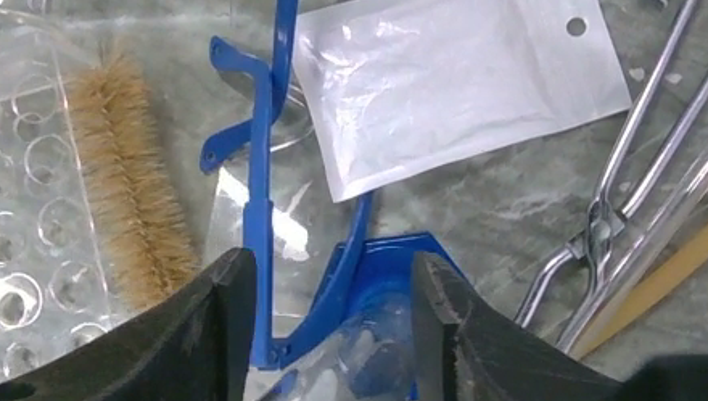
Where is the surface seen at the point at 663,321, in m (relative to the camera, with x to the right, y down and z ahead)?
(0.094, 0.037, 0.212)

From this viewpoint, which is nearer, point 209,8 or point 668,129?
point 668,129

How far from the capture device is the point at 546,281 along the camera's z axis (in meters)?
0.216

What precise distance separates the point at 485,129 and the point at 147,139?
10.7cm

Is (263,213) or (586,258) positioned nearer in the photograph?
(263,213)

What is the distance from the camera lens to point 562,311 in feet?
0.707

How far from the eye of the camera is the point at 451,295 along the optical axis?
0.114 metres

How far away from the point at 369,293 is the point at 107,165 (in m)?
0.090

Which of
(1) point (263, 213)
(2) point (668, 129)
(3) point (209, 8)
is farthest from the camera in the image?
(3) point (209, 8)

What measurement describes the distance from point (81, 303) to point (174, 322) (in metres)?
0.149

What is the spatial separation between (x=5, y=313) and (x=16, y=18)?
0.102 metres

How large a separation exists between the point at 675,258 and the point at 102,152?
178 millimetres

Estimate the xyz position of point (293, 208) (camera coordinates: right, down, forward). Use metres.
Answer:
(-0.020, 0.002, 0.228)

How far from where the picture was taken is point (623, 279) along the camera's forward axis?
0.699 feet

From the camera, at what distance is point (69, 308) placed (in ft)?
0.773

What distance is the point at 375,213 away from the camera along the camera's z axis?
8.83 inches

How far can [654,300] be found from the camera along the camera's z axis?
211 millimetres

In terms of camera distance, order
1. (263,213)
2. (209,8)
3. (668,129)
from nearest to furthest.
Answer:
1. (263,213)
2. (668,129)
3. (209,8)

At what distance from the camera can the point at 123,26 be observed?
238 millimetres

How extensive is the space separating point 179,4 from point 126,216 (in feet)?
0.245

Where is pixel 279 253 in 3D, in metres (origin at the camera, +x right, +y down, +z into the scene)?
(-0.024, 0.017, 0.228)

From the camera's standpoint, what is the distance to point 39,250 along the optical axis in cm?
23.8
